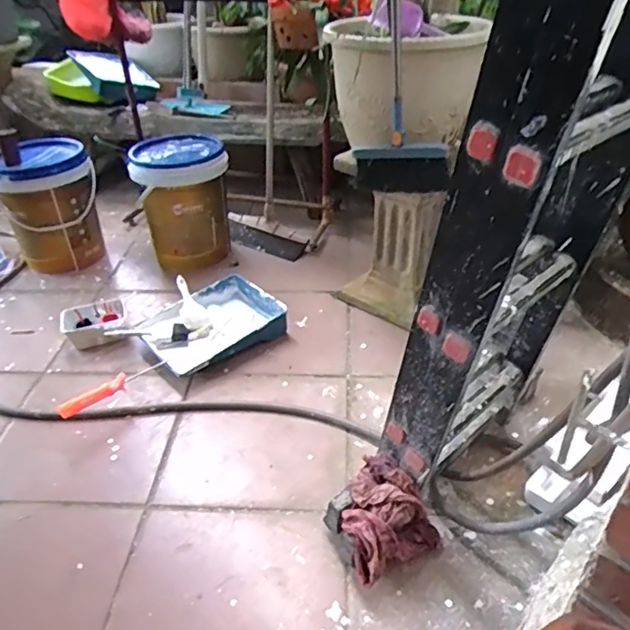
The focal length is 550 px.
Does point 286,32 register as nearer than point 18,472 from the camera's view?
No

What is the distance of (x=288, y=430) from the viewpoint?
124.8 cm

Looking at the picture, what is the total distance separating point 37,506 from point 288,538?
528 mm

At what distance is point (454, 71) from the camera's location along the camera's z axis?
3.917 feet

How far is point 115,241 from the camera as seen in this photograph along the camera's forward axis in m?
2.082

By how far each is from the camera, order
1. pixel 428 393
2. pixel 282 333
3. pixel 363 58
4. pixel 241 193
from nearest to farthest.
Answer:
pixel 428 393, pixel 363 58, pixel 282 333, pixel 241 193

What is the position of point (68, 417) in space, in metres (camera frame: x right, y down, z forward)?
(-0.560, 0.233, 1.245)

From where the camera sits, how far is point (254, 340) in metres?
1.474

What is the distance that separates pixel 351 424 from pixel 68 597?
0.638 meters

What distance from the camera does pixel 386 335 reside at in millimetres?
1500

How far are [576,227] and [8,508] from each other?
1204 millimetres

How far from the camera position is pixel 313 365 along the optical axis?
1.414 metres

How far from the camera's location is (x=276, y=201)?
1905 mm

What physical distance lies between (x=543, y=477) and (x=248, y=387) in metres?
0.695

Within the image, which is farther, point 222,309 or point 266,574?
point 222,309

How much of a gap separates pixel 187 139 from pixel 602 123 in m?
1.452

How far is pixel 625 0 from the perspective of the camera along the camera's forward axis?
472mm

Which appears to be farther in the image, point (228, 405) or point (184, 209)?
point (184, 209)

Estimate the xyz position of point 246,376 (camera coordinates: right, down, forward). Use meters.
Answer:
(-0.173, 0.156, 1.392)

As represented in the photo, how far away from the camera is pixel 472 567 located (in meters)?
0.952

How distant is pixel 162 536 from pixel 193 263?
0.985 meters

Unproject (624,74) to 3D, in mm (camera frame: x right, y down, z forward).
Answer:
(431, -336, 762)

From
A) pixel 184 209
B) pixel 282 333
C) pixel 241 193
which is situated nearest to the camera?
pixel 282 333
